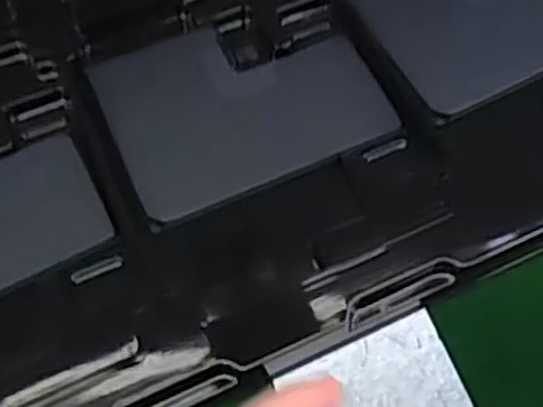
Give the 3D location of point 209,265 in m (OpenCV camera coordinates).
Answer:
(-0.019, 0.019, 0.251)

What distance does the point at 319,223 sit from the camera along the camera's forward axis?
25.7cm

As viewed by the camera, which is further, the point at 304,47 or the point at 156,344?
the point at 304,47

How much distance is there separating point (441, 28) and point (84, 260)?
5.84 inches

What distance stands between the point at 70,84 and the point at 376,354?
13.5cm

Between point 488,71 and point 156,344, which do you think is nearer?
point 156,344

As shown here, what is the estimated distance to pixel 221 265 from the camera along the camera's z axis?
25.1 cm

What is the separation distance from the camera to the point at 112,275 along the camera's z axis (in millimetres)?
250

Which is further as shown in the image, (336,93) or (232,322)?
(336,93)

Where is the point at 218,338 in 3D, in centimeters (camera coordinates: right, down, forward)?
(-1.6, 3.9, 23.9)

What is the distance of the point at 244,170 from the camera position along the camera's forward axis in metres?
0.264

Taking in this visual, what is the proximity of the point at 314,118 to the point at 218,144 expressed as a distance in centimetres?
3.4

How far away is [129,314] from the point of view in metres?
0.243

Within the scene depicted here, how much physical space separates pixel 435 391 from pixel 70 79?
0.156m

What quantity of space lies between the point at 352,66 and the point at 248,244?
7.6cm

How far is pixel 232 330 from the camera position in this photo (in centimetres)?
24.1

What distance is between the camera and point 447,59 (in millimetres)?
280

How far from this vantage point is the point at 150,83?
0.277 meters

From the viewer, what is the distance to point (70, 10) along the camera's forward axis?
0.286 m

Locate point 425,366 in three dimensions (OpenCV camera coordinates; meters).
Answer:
(0.046, 0.048, 0.241)

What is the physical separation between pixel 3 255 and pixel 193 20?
10.6 centimetres
